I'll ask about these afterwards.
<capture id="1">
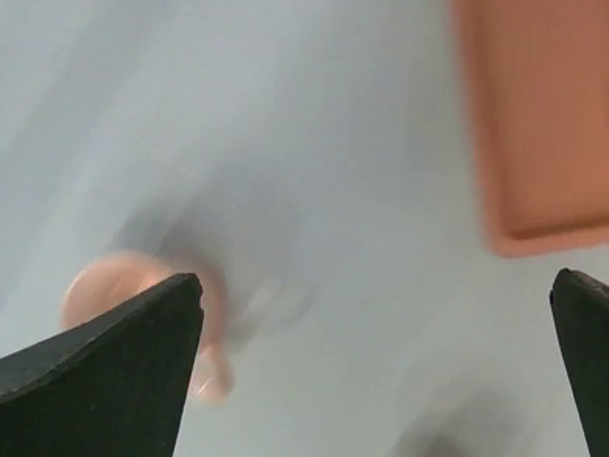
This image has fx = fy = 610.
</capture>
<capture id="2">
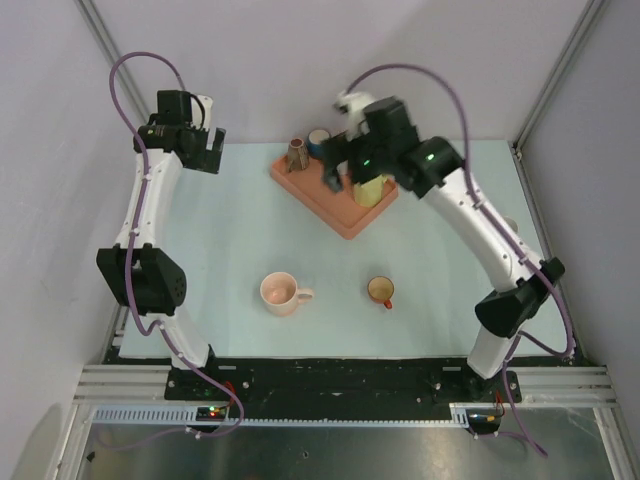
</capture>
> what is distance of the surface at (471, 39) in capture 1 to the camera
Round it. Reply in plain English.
44 centimeters, roughly.
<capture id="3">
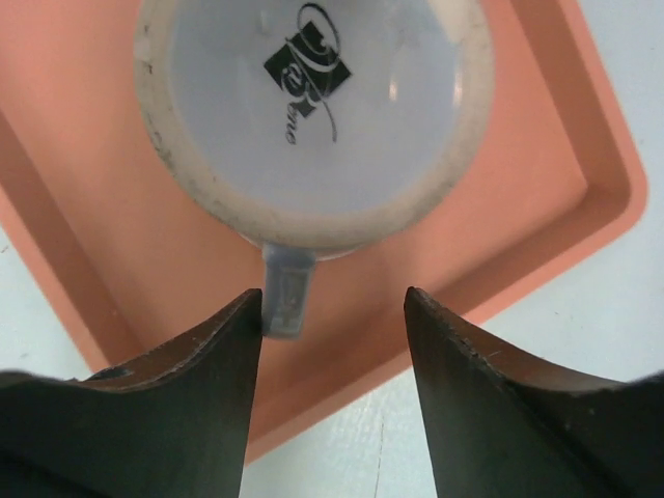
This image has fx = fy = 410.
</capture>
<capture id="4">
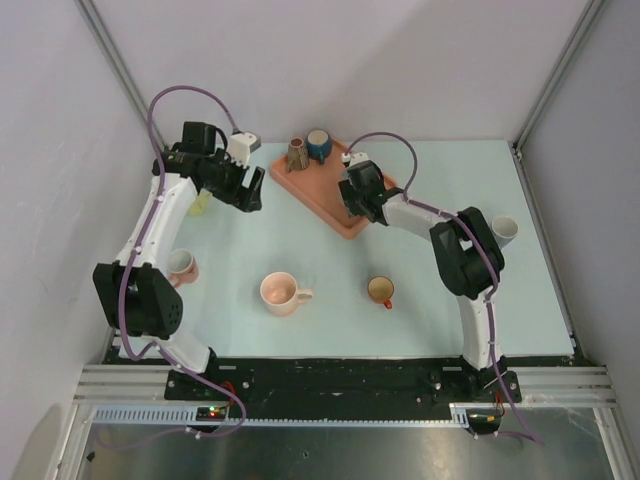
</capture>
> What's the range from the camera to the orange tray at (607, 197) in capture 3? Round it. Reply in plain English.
17 centimeters or so.
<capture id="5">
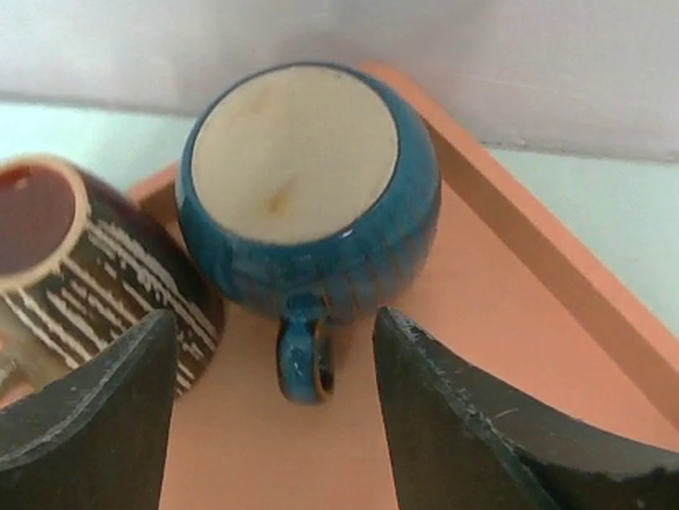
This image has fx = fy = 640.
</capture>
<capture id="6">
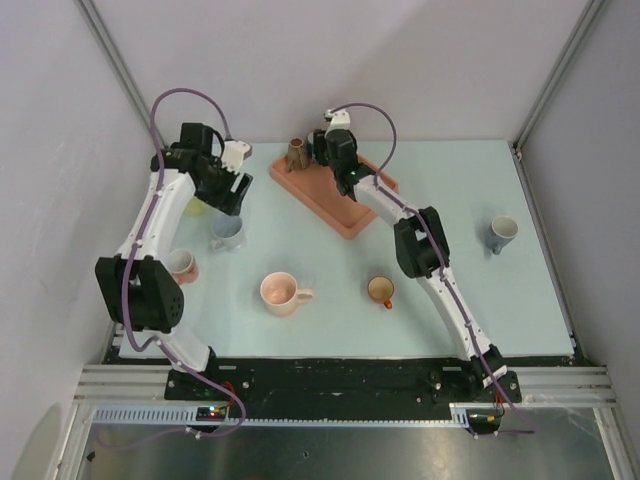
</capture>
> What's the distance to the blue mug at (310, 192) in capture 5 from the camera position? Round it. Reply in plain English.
Roughly 19 centimeters.
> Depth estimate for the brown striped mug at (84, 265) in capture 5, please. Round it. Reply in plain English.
Roughly 16 centimeters from the viewpoint.
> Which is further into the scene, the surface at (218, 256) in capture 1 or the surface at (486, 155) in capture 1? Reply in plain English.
The surface at (218, 256) in capture 1.
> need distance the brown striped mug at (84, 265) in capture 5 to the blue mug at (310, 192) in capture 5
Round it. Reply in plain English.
About 7 centimeters, straight-line.
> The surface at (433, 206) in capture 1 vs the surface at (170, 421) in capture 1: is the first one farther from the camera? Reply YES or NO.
YES
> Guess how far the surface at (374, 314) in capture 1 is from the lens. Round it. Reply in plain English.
46 centimeters or so.
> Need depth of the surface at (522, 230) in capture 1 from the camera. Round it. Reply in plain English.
42 centimeters.
